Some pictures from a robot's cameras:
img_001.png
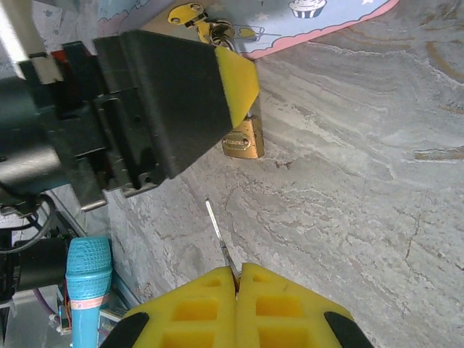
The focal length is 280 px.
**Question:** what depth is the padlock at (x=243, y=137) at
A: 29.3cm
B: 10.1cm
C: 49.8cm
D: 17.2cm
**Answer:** D

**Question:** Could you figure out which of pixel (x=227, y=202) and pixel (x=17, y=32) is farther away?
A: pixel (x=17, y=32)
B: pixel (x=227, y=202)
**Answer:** B

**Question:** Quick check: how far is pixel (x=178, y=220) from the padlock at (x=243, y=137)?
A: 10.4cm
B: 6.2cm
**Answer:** A

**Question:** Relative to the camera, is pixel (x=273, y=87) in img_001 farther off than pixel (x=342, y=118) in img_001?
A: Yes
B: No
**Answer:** A

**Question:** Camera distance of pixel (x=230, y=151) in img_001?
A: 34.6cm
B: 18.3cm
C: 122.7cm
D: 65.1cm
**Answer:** B

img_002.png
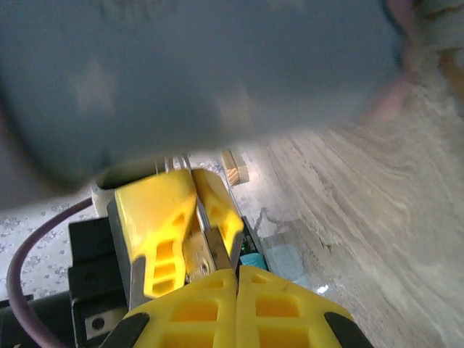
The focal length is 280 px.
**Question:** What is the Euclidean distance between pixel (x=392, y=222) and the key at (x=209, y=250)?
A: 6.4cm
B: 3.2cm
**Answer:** A

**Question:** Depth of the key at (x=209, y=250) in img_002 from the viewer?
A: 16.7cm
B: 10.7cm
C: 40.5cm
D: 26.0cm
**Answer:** B

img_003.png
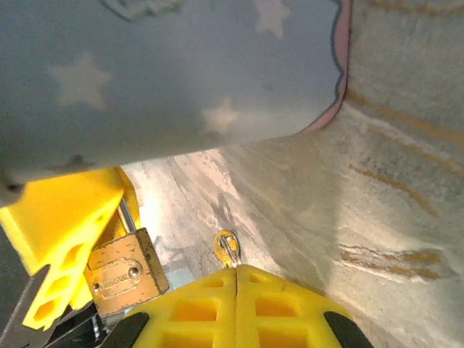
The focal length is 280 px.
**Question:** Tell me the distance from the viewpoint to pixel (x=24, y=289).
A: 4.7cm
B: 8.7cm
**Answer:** B

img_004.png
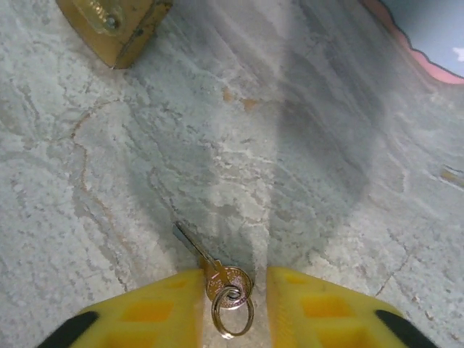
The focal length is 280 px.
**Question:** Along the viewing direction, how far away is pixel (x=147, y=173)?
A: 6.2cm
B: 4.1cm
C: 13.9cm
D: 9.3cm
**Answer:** D

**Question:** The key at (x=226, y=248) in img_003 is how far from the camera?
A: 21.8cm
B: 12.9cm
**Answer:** B

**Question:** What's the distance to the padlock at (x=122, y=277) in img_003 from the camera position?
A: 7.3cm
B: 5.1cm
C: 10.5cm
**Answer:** C

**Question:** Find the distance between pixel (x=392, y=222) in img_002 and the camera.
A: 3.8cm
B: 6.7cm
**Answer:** B

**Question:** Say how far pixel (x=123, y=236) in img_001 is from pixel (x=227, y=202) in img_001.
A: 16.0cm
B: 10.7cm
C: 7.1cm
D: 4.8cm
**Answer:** A

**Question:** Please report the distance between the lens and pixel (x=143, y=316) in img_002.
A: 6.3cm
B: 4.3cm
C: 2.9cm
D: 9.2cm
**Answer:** A

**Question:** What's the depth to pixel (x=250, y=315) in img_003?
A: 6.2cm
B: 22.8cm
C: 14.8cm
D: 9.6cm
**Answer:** A

